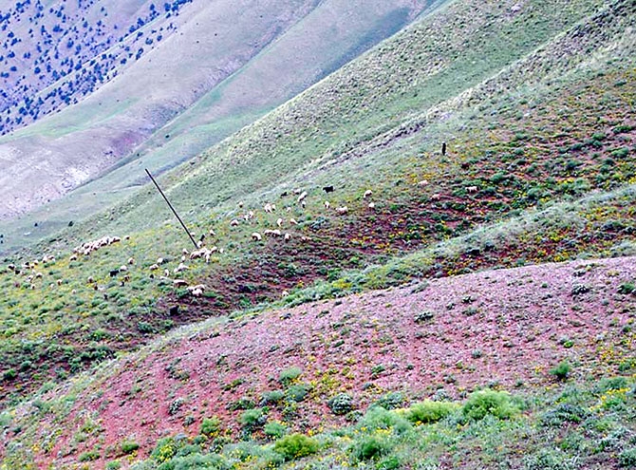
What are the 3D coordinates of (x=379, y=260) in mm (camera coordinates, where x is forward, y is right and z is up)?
(27938, 2662, -1114)

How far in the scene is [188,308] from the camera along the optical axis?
28141 millimetres

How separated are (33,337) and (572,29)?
1671 inches

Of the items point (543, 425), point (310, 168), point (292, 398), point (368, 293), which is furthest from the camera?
point (310, 168)

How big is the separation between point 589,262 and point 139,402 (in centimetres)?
1379

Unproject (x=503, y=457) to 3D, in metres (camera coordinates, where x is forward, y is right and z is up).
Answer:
(9.45, 2.73, -3.27)

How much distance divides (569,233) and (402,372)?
10976 mm

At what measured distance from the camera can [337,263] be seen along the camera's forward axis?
1134 inches

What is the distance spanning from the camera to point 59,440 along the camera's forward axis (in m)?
18.4

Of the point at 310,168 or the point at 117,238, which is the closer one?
the point at 117,238

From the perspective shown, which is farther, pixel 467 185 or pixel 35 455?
pixel 467 185

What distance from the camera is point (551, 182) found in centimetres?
2959

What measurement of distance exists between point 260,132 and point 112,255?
35.5m

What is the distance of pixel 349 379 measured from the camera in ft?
52.4

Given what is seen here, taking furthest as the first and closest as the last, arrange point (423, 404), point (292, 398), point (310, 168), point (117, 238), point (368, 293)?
1. point (310, 168)
2. point (117, 238)
3. point (368, 293)
4. point (292, 398)
5. point (423, 404)

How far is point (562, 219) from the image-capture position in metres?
24.1

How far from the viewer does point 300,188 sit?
3866 centimetres

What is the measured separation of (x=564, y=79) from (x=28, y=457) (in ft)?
115

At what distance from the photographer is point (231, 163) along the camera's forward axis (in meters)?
65.0

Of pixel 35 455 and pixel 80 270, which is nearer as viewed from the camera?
pixel 35 455

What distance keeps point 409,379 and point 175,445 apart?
5.79m

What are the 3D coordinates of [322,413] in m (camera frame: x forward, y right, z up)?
(14.73, 0.10, -4.09)

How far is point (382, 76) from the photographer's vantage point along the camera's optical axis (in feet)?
218
